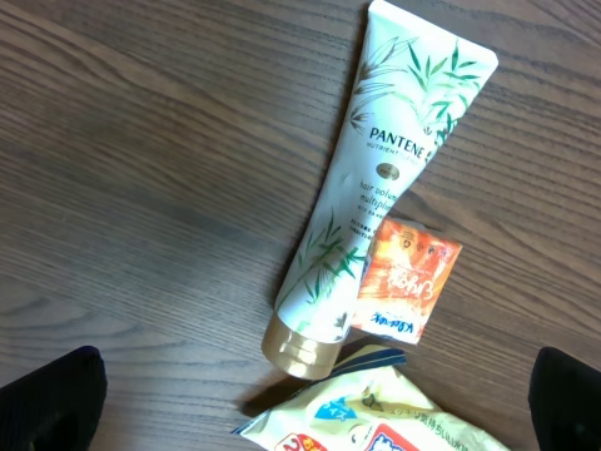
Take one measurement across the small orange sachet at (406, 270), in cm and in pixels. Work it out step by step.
Real size ≈ 7.4 cm
Opposite edges: (381, 335), (423, 230)
Apparent size = sqrt((423 - 381)^2 + (335 - 230)^2) = 113 px
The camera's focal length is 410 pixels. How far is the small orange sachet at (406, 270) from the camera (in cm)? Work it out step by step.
Distance = focal length * real size / apparent size = 410 * 7.4 / 113 = 26.8 cm
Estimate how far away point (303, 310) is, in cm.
22.9
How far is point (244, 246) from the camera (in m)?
0.27
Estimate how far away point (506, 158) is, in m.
0.26
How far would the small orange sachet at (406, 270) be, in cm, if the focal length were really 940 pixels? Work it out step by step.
Distance = focal length * real size / apparent size = 940 * 7.4 / 113 = 61.6 cm
